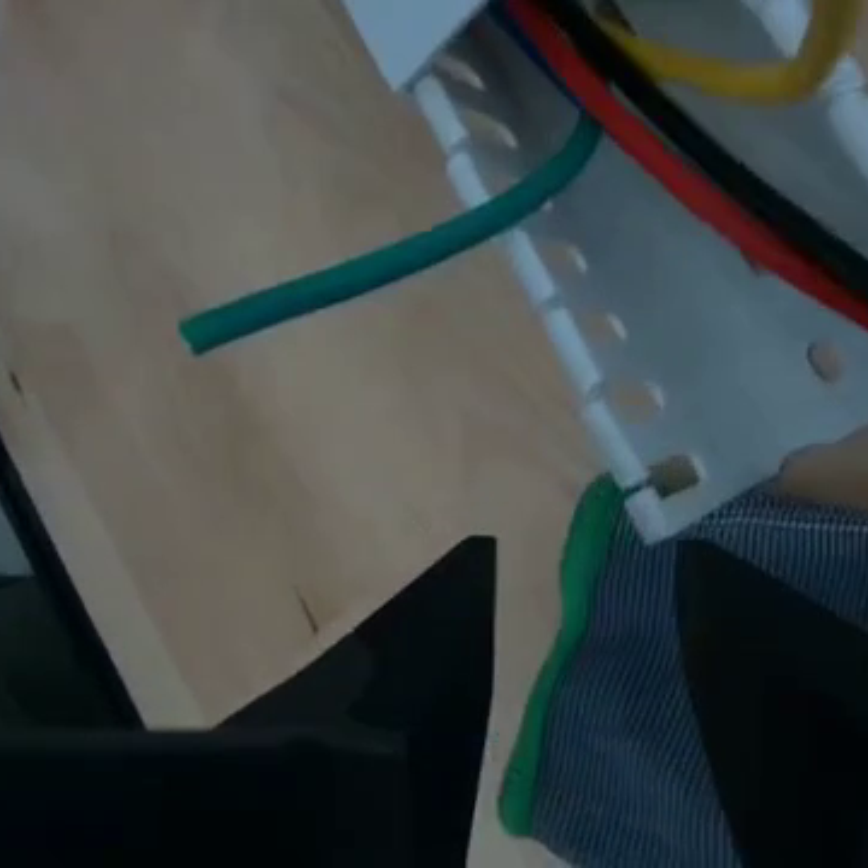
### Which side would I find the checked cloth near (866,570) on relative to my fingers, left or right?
right

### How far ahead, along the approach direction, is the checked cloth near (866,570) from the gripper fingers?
0.011 m

